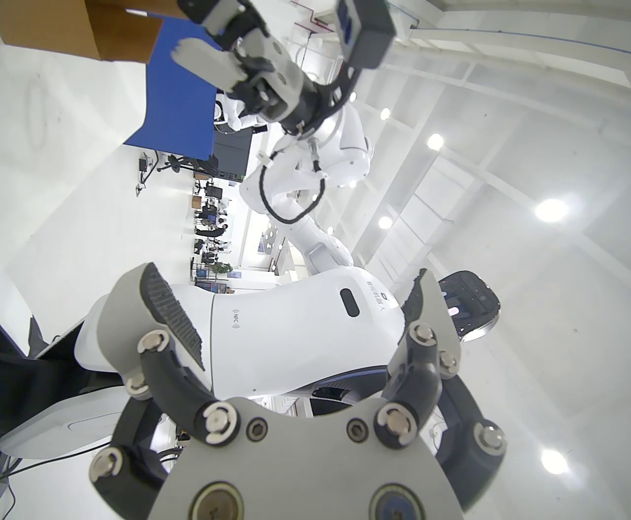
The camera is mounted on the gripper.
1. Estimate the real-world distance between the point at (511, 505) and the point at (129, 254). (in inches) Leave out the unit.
258.5
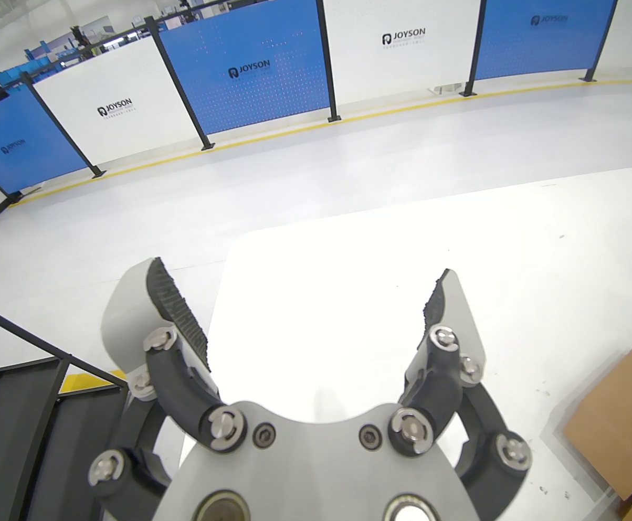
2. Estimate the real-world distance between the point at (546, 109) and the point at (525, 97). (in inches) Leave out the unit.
12.9
